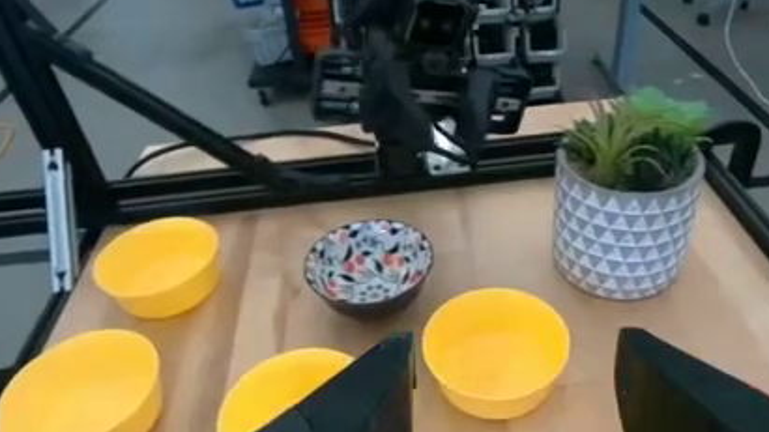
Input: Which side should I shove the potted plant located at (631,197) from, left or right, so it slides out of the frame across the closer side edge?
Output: left
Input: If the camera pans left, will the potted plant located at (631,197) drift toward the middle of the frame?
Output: no
